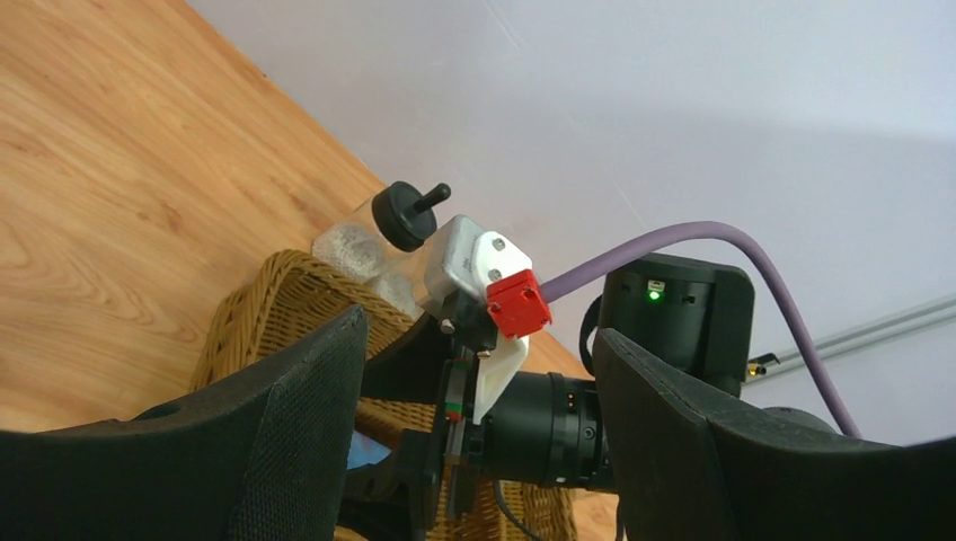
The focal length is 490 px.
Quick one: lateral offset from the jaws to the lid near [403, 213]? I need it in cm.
left: 7.7 cm
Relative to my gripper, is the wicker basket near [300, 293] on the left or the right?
left
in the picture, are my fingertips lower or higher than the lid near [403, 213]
lower
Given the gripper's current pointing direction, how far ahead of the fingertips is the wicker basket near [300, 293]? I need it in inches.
6.3 in
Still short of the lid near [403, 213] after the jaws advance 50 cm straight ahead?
no
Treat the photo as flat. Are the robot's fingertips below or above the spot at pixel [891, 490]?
above
